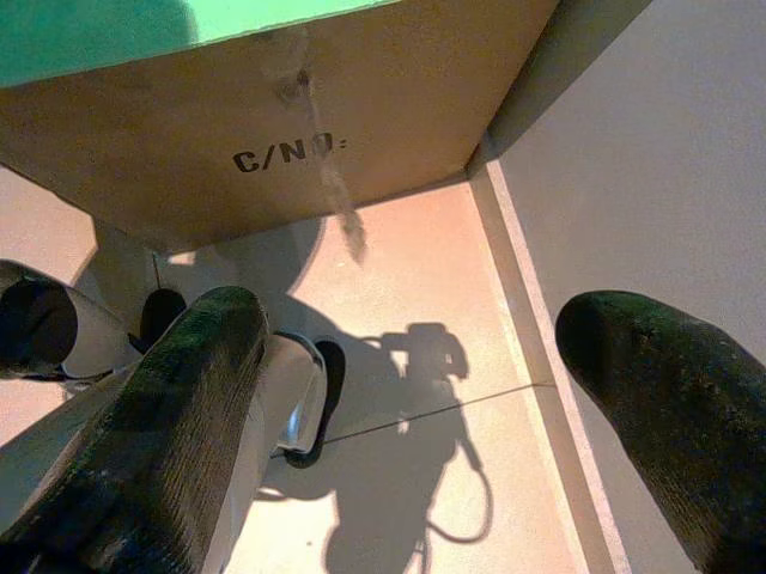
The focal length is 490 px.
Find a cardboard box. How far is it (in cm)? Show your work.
Pixel: (248, 124)
Endpoints: (36, 181), (514, 76)
Span in pixels = √((514 − 36)² + (181 − 76)²) = 489 px
Actual span ≈ 44.7 cm
Distance = focal length × actual span / span in pixels = 490 × 44.7 / 489 = 44.8 cm
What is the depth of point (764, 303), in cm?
32.4
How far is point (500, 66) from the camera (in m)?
0.460
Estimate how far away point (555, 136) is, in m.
0.533
